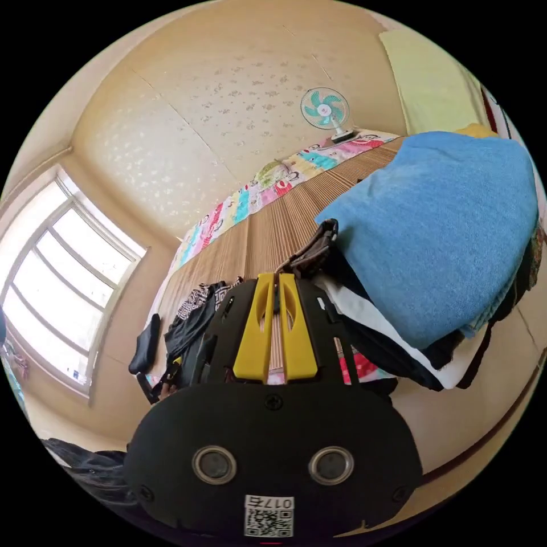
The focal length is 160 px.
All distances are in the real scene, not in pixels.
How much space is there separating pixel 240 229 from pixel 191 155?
1214 mm

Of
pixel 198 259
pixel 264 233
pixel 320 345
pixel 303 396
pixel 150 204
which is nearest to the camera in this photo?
pixel 303 396

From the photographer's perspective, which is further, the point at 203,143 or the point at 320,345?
the point at 203,143

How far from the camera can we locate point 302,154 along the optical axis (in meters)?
1.189

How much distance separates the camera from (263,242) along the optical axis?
2.286 ft

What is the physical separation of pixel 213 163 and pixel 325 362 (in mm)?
1884

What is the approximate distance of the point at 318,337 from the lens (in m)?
0.072

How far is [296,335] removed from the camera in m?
0.074

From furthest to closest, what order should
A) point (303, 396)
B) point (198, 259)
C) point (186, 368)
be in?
point (198, 259)
point (186, 368)
point (303, 396)

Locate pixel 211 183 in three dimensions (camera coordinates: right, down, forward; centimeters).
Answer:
(-68.9, -105.3, 149.2)

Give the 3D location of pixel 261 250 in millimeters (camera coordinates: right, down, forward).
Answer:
(-55, -124, 672)

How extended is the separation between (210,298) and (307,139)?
5.412 feet

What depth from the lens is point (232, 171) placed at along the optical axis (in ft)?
4.628

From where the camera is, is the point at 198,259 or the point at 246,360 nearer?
the point at 246,360

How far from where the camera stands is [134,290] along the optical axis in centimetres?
144.0

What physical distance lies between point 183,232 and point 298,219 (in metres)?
1.878

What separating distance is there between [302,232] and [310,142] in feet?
4.390

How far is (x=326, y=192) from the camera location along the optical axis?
2.120 feet

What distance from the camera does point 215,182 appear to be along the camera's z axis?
1.485 meters

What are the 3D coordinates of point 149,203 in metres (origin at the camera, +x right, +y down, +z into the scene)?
(-1.586, -0.981, 1.537)

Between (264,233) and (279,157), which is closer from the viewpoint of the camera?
(264,233)

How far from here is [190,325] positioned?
625 millimetres

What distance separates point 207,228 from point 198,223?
0.496 metres
